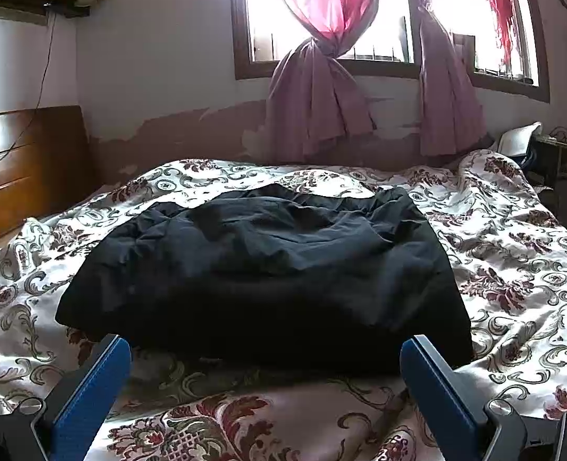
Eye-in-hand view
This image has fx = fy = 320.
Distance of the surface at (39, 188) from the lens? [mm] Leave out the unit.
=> 1086
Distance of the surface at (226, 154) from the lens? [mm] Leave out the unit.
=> 1520
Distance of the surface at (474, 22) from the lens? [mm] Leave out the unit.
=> 1225
